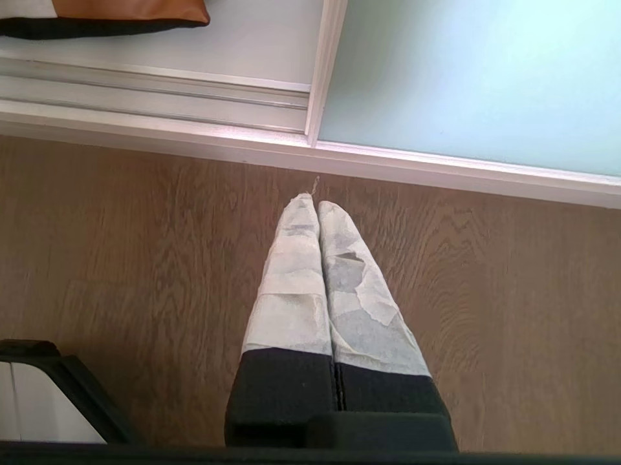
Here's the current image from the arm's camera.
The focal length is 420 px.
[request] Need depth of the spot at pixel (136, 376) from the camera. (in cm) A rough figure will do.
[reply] I'd estimate 59 centimetres.
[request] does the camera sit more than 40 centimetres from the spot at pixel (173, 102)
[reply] Yes.
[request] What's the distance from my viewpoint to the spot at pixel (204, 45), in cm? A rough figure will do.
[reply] Depth: 63 centimetres.
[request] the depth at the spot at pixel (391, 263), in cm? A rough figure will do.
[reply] 66 centimetres.
